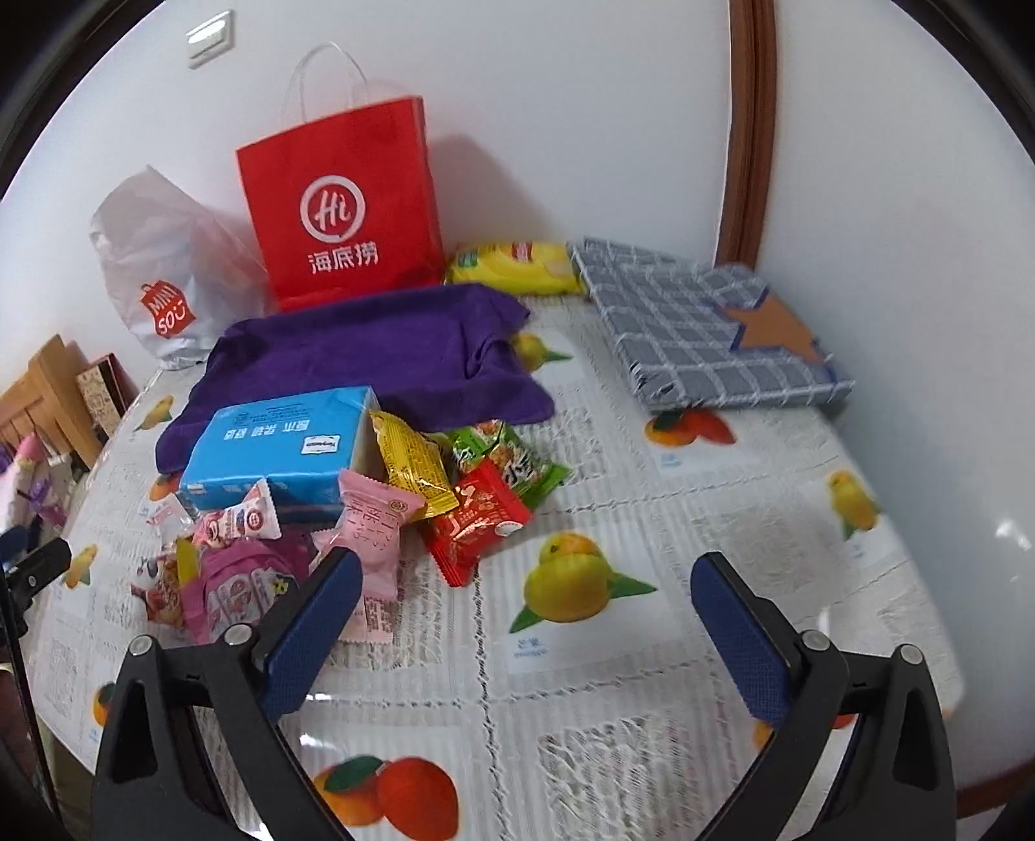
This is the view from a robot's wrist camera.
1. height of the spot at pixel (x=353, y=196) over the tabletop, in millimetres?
161 mm
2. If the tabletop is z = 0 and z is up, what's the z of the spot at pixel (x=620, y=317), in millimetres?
37 mm
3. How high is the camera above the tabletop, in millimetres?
217 mm
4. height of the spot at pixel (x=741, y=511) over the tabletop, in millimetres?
0 mm
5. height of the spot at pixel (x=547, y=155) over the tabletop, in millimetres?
174 mm
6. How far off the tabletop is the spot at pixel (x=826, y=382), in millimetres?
26 mm
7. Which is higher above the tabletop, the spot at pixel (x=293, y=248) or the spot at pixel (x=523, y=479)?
the spot at pixel (x=293, y=248)
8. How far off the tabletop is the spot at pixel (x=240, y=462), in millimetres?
54 mm
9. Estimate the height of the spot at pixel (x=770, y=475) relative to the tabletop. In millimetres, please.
0 mm
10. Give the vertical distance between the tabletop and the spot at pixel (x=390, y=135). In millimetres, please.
224 mm
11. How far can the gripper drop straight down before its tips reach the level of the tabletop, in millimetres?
100 mm
